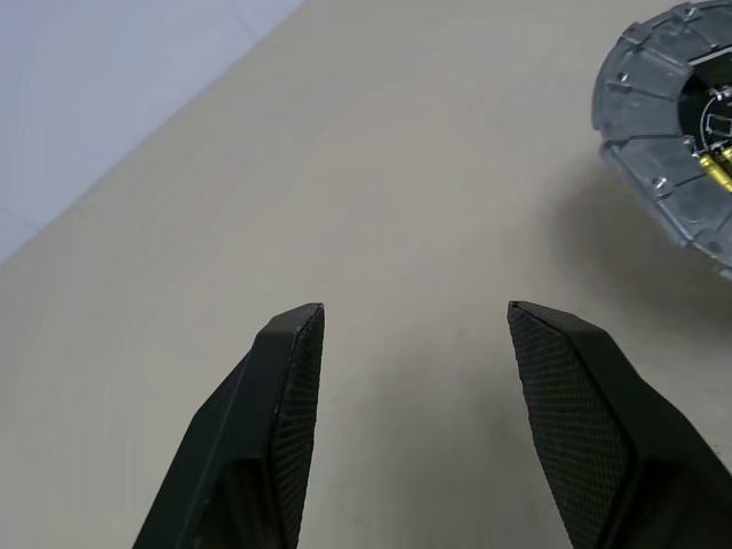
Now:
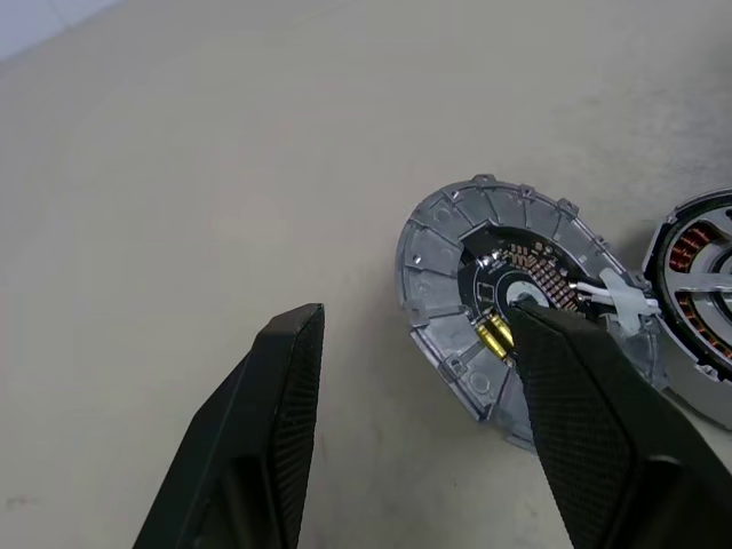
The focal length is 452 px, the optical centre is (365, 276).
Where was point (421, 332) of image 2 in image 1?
moved
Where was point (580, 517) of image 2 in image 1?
on the gripper
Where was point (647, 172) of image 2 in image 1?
out of view
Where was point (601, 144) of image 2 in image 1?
out of view
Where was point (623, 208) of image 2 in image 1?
out of view
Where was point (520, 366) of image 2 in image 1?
on the gripper
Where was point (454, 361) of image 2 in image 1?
moved
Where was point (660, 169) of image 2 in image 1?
out of view
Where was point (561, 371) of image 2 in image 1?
on the gripper
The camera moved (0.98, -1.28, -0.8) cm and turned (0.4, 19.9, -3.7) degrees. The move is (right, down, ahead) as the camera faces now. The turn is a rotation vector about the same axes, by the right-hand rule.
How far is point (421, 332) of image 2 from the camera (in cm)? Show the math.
In image 1: it moved, so can't triangulate
Depth ≈ 11.4 cm
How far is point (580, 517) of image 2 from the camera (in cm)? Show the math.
In image 1: it moves with the camera, so can't triangulate
Depth ≈ 7.2 cm
